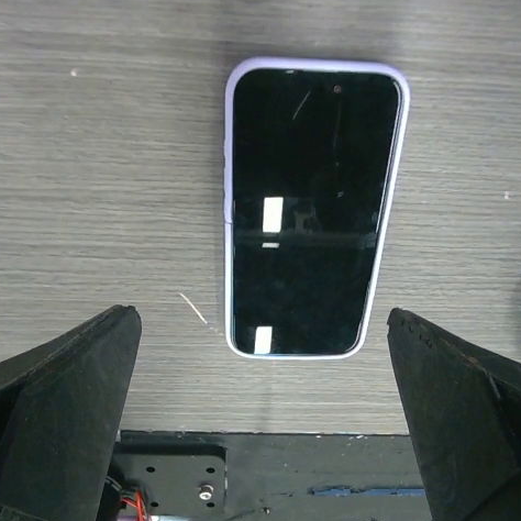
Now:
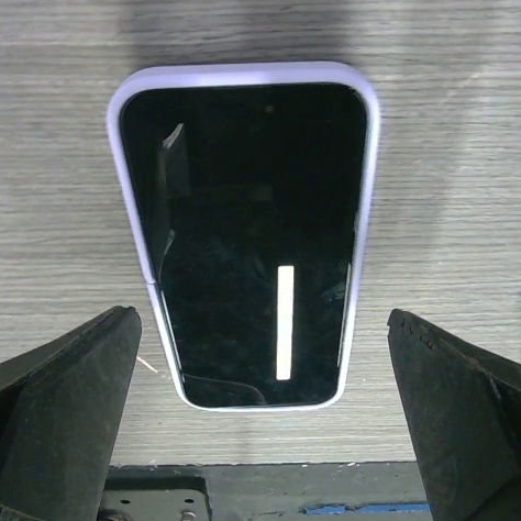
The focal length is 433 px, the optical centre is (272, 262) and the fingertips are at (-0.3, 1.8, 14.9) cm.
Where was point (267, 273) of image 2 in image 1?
[318, 220]
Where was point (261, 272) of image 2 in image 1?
[313, 218]
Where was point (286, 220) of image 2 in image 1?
[338, 176]
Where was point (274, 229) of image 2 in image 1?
[329, 181]
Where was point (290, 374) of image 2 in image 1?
[323, 320]
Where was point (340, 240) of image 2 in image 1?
[375, 195]
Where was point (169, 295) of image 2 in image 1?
[240, 234]
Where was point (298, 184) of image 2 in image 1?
[349, 147]
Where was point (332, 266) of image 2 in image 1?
[367, 217]
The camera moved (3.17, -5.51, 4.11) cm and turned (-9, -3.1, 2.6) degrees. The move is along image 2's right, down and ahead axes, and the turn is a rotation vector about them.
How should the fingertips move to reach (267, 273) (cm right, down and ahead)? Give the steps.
In image 1: (318, 220)
Lens distortion: small
Without the rotation = (318, 220) rotated by (9, 3.1, -2.6) degrees = (340, 146)
Disparity in y = 146 - 273 = -127 px
Pixels from centre = 146 - 262 = -116 px
Depth = (focal length * move down - pixels from centre * move ahead) / disparity = (433 * (-5.51) - (-116) * 4.11) / (-127) = (-2385.83 - (-476.76)) / (-127) = -1909.07 / (-127) = 15.0 cm
Right of the camera = (x - centre x) * depth / focal length = (267 - 272) * 15.0 / 433 = -0.2 cm
Down from the camera = (y - centre y) * depth / focal length = (273 - 262) * 15.0 / 433 = 0.4 cm
Offset = (right, down, depth) - fingertips = (-0.2, 0.4, 15.0) - (-0.3, 1.8, 14.9) = (0.1, -1.4, 0.1) cm
Between the fingers? maybe
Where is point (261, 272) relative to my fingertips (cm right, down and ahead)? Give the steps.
In image 1: (313, 218)
Lens distortion: small
Without the rotation = (313, 218) rotated by (9, 3.1, -2.6) degrees = (335, 145)
Disparity in y = 145 - 272 = -127 px
Pixels from centre = 145 - 262 = -117 px
Depth = (focal length * move down - pixels from centre * move ahead) / disparity = (433 * (-5.51) - (-117) * 4.11) / (-127) = (-2385.83 - (-480.87)) / (-127) = -1904.96 / (-127) = 15.0 cm
Right of the camera = (x - centre x) * depth / focal length = (261 - 272) * 15.0 / 433 = -0.4 cm
Down from the camera = (y - centre y) * depth / focal length = (272 - 262) * 15.0 / 433 = 0.3 cm
Offset = (right, down, depth) - fingertips = (-0.4, 0.3, 15.0) - (-0.3, 1.8, 14.9) = (-0.1, -1.5, 0.1) cm
Between the fingers? maybe
